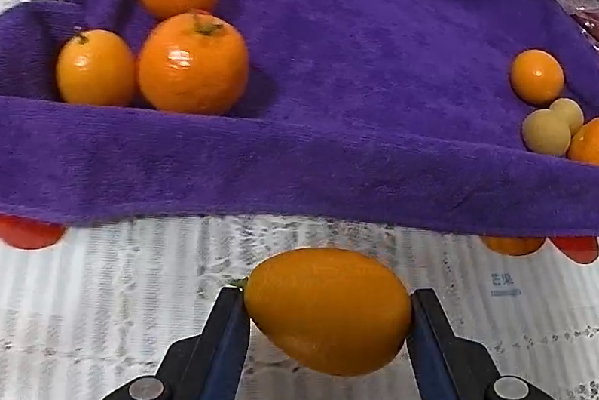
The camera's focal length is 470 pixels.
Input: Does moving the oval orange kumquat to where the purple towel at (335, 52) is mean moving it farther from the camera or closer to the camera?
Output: farther
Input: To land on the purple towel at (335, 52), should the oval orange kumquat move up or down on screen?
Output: up
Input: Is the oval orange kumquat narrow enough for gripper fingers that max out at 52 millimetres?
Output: yes
